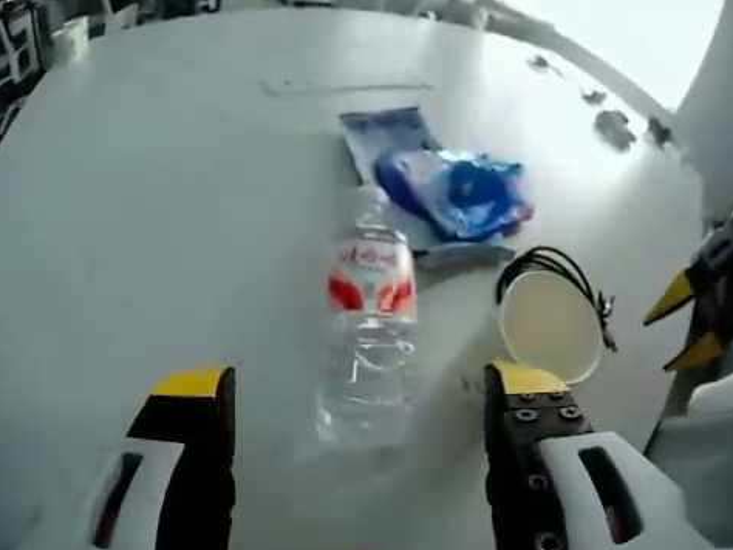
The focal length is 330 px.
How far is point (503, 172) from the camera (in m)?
0.308
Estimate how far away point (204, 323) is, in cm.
19.4
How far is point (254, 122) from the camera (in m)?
0.353
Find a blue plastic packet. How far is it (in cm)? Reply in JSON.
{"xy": [464, 190], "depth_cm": 28.7}
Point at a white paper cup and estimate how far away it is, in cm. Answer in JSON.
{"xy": [551, 328], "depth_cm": 16.7}
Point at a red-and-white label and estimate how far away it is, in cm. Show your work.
Location: (371, 278)
Edge pixels: (331, 271), (413, 283)
Size in pixels = √((413 − 331)² + (283 − 271)²) = 83 px
Actual size ≈ 4.6 cm
Depth = focal length × actual size ÷ size in pixels = 330 × 4.6 ÷ 83 = 18.3 cm
